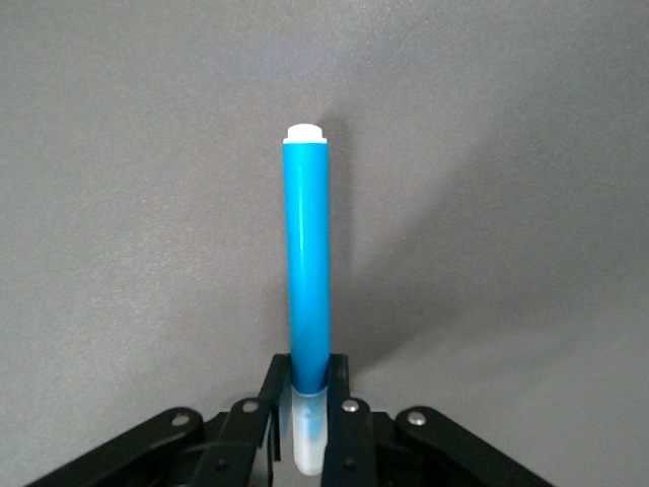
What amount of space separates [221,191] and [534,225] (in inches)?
5.03

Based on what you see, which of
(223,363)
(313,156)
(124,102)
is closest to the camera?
(313,156)

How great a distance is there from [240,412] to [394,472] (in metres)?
0.047

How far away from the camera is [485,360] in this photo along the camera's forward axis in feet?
0.559

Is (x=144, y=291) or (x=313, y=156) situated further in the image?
(x=144, y=291)

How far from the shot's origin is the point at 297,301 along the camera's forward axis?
0.461 feet

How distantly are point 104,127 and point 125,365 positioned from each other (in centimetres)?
10.0

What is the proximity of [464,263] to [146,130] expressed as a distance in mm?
138

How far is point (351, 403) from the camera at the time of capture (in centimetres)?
12.2

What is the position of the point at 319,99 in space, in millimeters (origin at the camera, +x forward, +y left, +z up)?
(150, 3, 56)

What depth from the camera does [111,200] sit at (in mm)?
157

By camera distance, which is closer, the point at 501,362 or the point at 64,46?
the point at 64,46

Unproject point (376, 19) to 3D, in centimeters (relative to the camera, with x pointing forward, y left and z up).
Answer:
(14.5, -1.8, 8.4)

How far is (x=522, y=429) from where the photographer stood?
6.97 inches

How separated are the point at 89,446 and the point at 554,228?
22.6 cm

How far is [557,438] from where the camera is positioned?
0.178m

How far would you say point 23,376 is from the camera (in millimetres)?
171

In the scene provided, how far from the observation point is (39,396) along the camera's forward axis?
173mm

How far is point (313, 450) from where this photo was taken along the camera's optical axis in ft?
0.514

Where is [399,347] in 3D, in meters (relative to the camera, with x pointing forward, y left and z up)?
(0.169, -0.031, -0.044)

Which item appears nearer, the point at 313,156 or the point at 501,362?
the point at 313,156

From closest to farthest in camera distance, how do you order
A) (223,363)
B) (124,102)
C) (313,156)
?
(313,156) → (124,102) → (223,363)

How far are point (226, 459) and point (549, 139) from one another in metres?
0.156
